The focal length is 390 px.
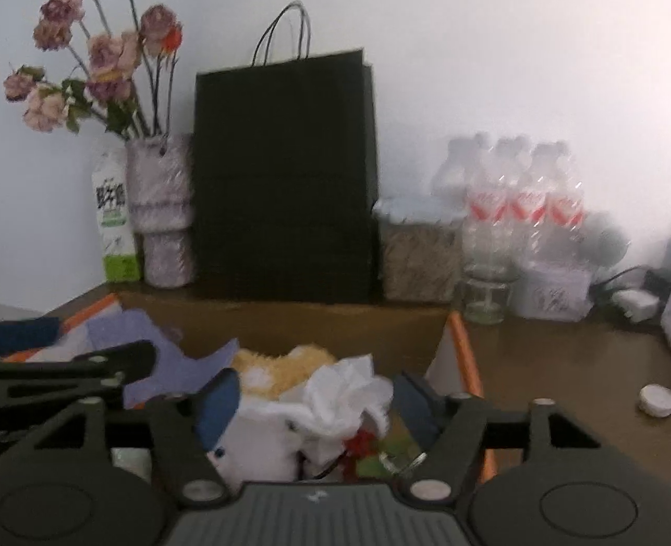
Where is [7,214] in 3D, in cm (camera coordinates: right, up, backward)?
(-90.9, 17.3, -78.4)

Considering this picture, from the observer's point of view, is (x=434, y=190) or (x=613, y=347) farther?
(x=434, y=190)

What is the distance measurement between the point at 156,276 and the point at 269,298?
206mm

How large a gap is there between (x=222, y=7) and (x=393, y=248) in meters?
0.501

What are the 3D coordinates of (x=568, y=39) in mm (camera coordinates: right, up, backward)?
(364, 363, -440)

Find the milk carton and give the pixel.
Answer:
[112, 215]

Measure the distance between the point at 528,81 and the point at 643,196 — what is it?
0.270 meters

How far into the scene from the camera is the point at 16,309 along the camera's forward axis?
0.884 m

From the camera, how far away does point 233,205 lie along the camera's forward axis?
0.520 meters

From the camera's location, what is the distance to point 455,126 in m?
0.531

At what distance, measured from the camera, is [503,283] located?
0.448 metres

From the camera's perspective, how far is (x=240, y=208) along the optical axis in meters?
0.518

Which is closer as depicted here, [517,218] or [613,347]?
[613,347]

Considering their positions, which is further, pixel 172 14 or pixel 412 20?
pixel 412 20

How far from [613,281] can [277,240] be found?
0.512 metres

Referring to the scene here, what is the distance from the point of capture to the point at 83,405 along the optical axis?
73 millimetres

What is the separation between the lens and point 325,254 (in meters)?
0.507

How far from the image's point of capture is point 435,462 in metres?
0.063
